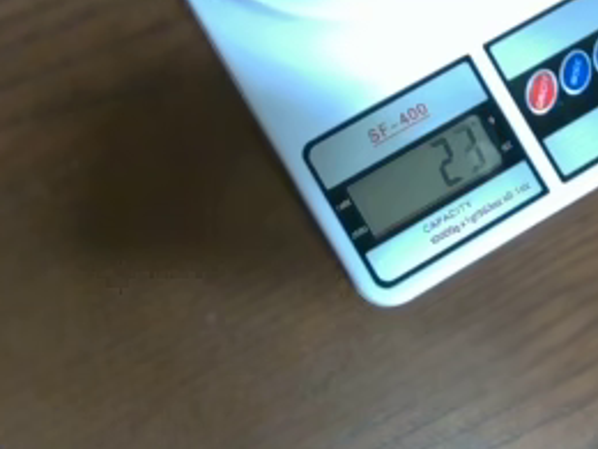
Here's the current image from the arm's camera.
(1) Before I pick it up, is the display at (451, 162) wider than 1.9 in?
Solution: No.
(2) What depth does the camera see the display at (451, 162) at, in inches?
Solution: 10.0 in.
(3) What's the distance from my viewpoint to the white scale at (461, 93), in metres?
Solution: 0.256 m.
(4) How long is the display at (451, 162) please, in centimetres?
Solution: 5.1 cm.
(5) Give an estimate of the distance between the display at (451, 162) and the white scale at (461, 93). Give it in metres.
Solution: 0.024 m.
